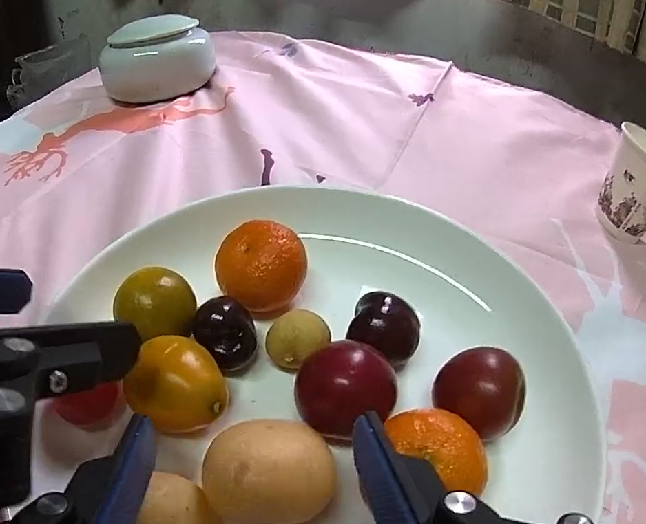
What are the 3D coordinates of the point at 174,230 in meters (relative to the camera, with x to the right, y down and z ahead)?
(-0.079, -0.018, 0.217)

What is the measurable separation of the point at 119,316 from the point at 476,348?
153 millimetres

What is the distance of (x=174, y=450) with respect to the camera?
0.154 metres

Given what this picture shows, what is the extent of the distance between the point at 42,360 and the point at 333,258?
0.553ft

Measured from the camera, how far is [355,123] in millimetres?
385

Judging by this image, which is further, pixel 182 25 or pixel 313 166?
pixel 182 25

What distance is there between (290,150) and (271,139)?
0.069ft

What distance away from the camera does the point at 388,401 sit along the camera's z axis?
5.83 inches

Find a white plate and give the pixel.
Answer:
(538, 306)

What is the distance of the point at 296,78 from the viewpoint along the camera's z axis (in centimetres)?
44.7

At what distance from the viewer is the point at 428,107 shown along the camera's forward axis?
1.370 ft

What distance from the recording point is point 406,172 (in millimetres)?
329

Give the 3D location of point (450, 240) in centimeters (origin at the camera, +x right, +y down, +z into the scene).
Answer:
(7.0, -1.3, 22.5)

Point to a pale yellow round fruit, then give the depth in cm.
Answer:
[268,472], 11.7 cm

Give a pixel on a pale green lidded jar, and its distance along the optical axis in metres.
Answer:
[156, 49], 0.388 metres

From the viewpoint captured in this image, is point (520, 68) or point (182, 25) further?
point (520, 68)

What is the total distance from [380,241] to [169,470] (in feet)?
0.520

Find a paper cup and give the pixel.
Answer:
(638,192)

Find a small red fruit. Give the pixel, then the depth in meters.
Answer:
(89, 404), 0.139 meters

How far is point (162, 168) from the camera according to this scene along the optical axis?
0.308 m

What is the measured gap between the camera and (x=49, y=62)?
81.9 centimetres

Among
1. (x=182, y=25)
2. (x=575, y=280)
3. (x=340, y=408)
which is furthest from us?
(x=182, y=25)
